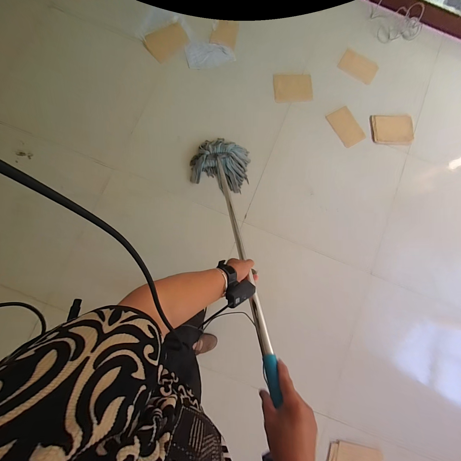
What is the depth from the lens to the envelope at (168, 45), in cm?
147.9
